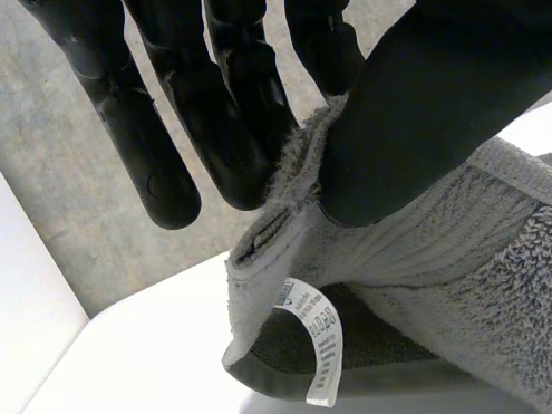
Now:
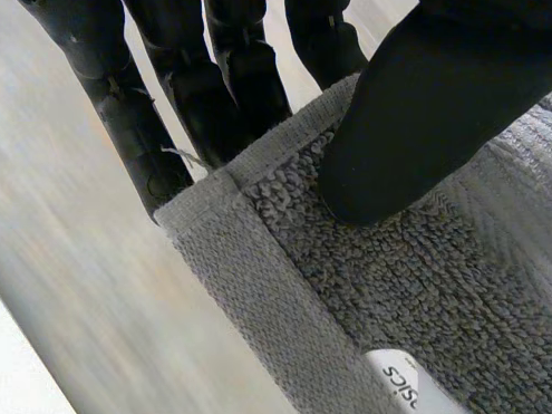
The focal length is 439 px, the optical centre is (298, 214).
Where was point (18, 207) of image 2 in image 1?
out of view
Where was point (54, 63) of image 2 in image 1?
out of view
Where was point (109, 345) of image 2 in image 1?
out of view
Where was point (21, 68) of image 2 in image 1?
out of view
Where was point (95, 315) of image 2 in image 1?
out of view
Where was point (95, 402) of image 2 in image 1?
out of view
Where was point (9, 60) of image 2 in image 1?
out of view
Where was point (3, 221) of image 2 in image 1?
out of view
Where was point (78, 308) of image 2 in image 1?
out of view
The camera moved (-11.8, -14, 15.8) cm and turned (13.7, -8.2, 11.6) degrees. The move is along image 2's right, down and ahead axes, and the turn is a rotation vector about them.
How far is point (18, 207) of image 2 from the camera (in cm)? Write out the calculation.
Same point in image 1: out of view, so can't triangulate
Depth by eye ≈ 53.1 cm
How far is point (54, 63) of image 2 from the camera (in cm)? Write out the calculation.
Same point in image 1: out of view, so can't triangulate
Depth by eye ≈ 54.6 cm
